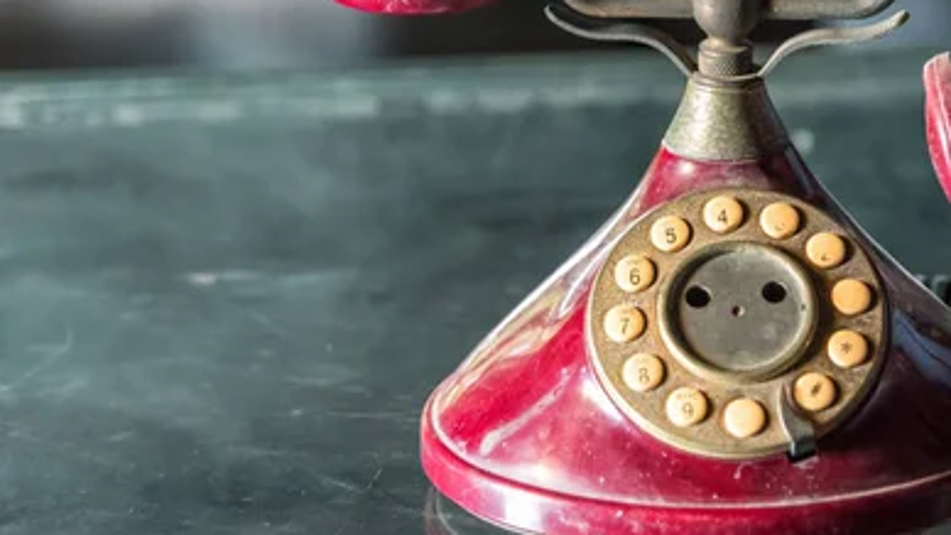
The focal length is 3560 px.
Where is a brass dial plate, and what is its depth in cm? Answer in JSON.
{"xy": [734, 322], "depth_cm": 93.9}
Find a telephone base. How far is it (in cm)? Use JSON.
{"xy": [716, 494], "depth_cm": 92.3}
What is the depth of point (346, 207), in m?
1.248
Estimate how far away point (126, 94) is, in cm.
137.5
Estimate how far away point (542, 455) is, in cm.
94.0
